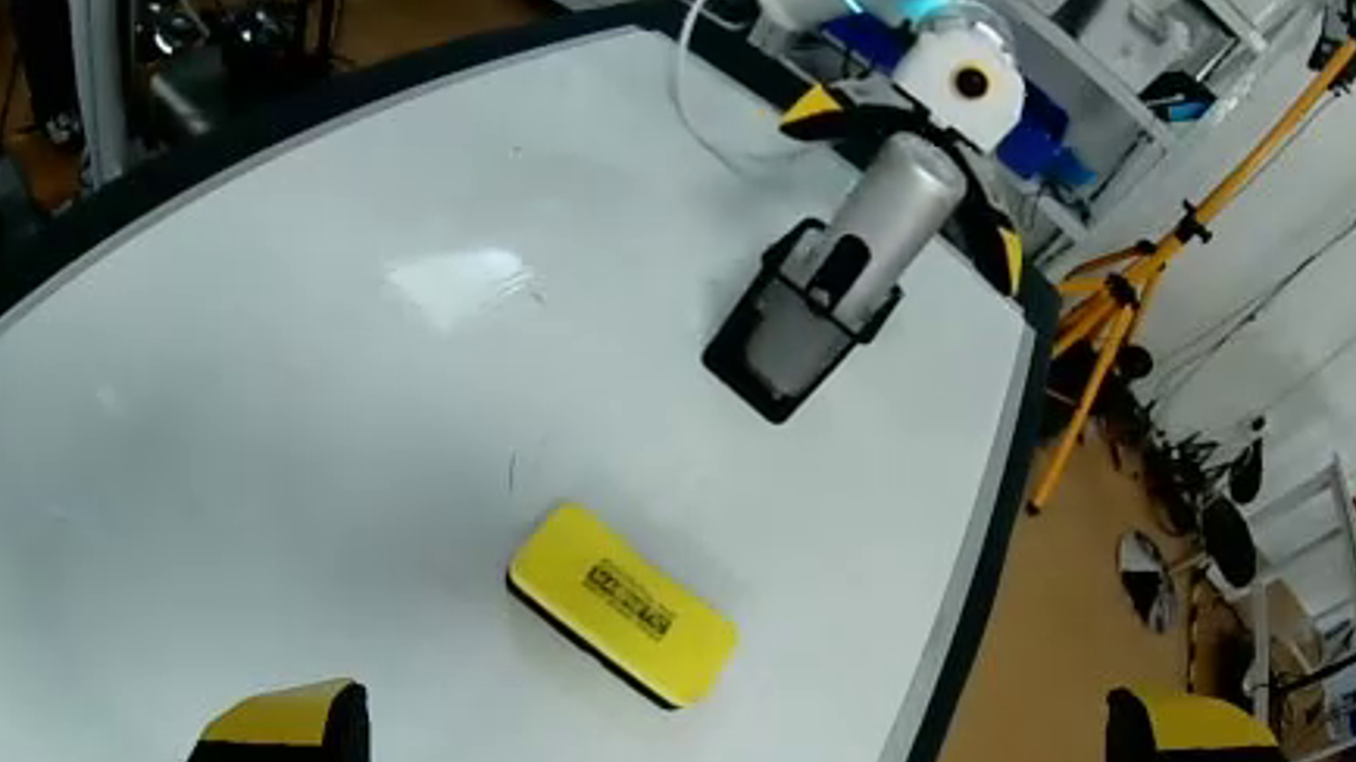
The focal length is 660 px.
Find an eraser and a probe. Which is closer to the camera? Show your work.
Eraser: pixel (626, 604), depth: about 29.3 cm
Probe: pixel (817, 298), depth: about 37.5 cm
Compare the depths: 29.3 < 37.5
Answer: eraser
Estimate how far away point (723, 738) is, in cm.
30.2
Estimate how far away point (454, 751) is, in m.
0.24
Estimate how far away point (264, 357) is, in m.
0.29
